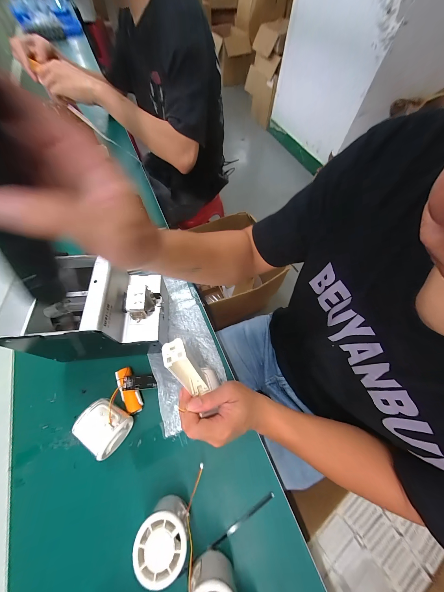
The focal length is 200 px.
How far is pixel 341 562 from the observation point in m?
0.582

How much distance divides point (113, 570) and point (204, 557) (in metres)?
0.113

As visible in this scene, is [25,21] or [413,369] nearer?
[413,369]

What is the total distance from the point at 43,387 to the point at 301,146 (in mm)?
2214

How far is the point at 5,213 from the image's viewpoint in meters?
0.099

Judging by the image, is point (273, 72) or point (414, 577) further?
point (273, 72)

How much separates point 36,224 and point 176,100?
59.8 cm

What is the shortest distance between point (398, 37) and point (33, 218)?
180.1cm

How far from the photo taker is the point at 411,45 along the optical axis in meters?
1.035

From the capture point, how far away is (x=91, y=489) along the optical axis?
0.925 ft

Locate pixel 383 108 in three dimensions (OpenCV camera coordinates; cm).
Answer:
(104.9, -121.6, 129.2)

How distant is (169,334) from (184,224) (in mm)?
720

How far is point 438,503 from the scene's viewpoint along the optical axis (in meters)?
0.206

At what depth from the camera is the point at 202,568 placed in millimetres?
240

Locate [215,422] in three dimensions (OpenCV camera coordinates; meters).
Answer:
(-0.008, 0.159, 0.251)

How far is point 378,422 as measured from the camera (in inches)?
10.02

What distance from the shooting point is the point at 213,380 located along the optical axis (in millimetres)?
306

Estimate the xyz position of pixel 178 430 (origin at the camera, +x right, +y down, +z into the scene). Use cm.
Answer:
(-7.0, 21.5, 31.8)

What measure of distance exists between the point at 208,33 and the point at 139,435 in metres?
0.989

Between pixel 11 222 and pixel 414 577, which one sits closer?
pixel 11 222

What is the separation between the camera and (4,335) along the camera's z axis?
23.2cm

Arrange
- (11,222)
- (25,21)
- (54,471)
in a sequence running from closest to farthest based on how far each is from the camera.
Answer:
(11,222) < (54,471) < (25,21)

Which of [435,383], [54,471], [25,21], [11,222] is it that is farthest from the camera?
[25,21]
